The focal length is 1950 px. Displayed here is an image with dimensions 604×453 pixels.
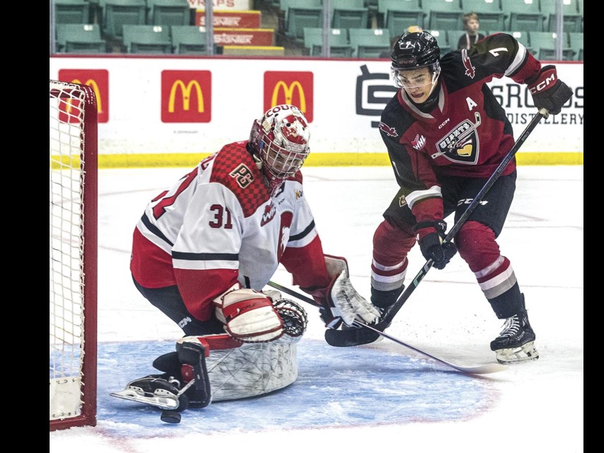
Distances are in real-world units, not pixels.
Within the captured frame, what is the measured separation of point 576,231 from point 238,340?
216 inches

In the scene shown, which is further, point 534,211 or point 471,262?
point 534,211

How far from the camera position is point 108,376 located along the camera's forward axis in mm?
5418

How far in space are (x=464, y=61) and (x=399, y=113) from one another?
26cm

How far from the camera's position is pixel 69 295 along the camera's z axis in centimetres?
761

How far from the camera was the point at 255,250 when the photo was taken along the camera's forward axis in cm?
505

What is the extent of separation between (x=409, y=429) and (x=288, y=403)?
49 cm

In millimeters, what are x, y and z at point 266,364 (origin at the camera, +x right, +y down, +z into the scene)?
(-93, 363, 5110)

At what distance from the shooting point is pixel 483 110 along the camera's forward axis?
617cm

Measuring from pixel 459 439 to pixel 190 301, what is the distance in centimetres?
76

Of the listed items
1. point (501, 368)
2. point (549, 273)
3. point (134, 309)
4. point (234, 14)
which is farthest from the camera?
point (234, 14)

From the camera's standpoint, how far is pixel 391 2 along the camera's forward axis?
15339mm

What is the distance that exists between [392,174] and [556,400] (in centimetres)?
881

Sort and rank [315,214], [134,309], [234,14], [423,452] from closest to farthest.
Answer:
[423,452], [134,309], [315,214], [234,14]

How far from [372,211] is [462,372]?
538 centimetres

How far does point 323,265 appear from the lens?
18.1 feet

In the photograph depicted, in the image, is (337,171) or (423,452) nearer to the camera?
(423,452)

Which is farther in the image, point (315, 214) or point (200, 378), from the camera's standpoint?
point (315, 214)

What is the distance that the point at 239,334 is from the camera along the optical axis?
15.1ft

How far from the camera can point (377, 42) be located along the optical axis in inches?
582

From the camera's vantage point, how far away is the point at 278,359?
516 cm

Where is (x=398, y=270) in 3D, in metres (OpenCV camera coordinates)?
(0.33, 0.15, 6.60)

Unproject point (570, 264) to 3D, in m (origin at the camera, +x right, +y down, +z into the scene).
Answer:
(1.18, 0.17, 8.55)
